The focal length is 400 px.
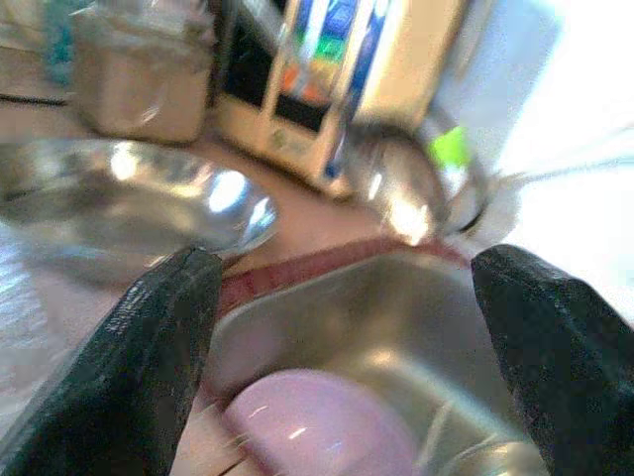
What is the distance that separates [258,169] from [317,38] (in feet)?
0.511

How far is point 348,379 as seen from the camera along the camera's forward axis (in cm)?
39.6

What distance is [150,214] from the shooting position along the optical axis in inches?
11.19

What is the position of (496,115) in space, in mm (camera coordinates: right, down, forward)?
(207, -134, 455)

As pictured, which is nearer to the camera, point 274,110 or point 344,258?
point 344,258

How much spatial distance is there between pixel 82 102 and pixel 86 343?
1.414 feet

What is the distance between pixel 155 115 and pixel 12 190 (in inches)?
7.50

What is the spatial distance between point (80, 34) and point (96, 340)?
1.435 feet

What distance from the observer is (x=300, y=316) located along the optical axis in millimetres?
315

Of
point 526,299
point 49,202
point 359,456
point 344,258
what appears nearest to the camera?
point 526,299

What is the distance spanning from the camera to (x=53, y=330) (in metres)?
0.167

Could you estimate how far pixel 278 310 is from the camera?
0.286 m

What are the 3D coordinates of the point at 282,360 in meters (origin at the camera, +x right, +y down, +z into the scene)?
(-0.027, 0.103, 0.322)

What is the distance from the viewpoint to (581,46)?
1.325 ft

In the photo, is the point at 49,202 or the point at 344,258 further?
the point at 344,258

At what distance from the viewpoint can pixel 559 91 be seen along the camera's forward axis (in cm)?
41.8

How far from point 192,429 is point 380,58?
32.9 cm

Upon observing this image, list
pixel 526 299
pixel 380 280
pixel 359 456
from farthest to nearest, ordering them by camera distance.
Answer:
1. pixel 380 280
2. pixel 359 456
3. pixel 526 299

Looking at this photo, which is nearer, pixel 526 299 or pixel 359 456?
pixel 526 299

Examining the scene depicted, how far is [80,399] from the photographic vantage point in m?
0.052

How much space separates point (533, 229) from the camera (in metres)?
0.444

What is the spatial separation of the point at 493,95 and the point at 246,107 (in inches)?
11.25

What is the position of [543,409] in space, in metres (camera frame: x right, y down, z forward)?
(0.042, 0.033, 0.073)
